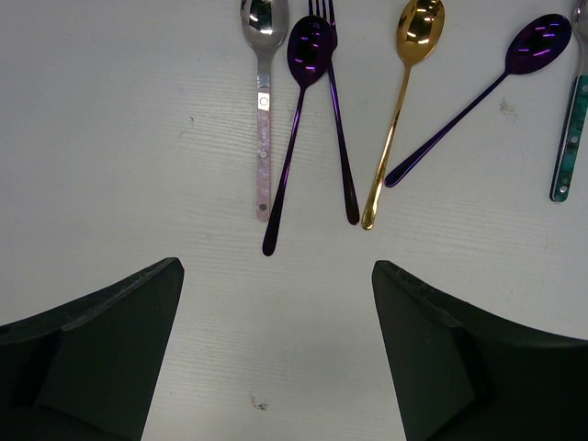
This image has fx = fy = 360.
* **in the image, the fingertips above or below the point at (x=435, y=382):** Above.
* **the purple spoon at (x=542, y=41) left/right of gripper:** Right.
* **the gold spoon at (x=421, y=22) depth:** 30.0 centimetres.
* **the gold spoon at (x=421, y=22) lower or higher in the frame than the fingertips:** Higher.
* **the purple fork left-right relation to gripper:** Right.
